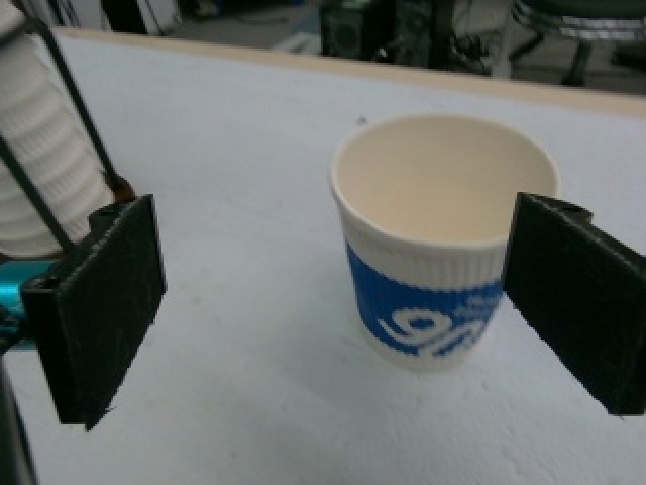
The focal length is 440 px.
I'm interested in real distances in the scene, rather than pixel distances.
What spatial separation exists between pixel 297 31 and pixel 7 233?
96.20 inches

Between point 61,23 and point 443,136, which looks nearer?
point 443,136

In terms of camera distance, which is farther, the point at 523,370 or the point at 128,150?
the point at 128,150

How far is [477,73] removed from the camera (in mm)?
1864

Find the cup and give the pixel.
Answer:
(445, 237)

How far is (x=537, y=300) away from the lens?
95 millimetres

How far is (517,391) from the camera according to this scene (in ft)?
0.62

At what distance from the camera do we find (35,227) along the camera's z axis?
238 mm

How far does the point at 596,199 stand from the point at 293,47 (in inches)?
68.04

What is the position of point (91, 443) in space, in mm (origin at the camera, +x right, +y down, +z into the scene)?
(-99, 86, 181)

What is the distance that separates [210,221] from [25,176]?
0.11 m

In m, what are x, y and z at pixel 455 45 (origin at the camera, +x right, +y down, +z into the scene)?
(0.583, -0.873, 1.971)

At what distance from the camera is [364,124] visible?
13.97 inches

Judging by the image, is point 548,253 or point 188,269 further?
point 188,269

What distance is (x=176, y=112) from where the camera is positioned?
1.306ft

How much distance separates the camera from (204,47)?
53.9 cm

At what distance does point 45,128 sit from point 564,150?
12.84 inches

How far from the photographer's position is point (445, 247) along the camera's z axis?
0.14 meters
